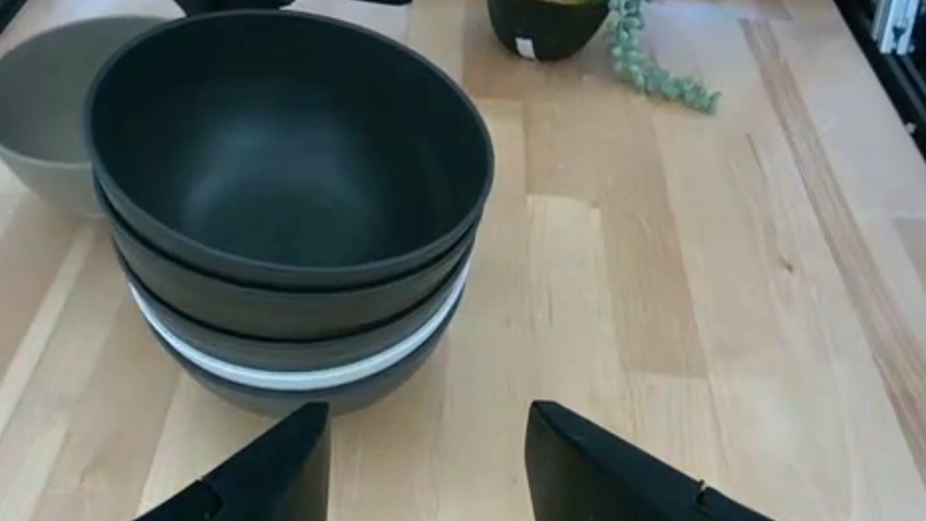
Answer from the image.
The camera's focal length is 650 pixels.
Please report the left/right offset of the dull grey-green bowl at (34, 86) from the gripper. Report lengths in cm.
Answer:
left by 21.5
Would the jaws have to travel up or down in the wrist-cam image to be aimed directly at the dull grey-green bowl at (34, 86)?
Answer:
up
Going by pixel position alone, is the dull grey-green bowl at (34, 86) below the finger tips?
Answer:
no
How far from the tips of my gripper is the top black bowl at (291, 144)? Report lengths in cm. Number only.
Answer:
22.1
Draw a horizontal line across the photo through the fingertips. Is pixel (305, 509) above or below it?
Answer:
below
